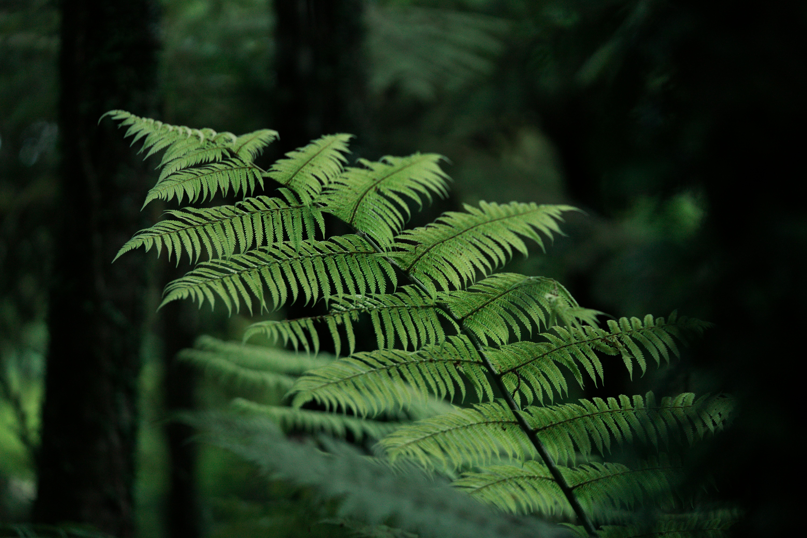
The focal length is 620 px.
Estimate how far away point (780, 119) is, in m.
0.526
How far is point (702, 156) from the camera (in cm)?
55.8
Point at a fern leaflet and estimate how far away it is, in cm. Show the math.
Position in the image: (472, 240)
Edge pixels: (399, 263), (572, 208)
Size in the image = √((572 - 399)² + (263 - 208)²) = 182 px
True size ≈ 26.0 cm
Depth = focal length × true size / size in the image = 620 × 26.0 / 182 = 88.6 cm
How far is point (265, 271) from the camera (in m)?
0.836
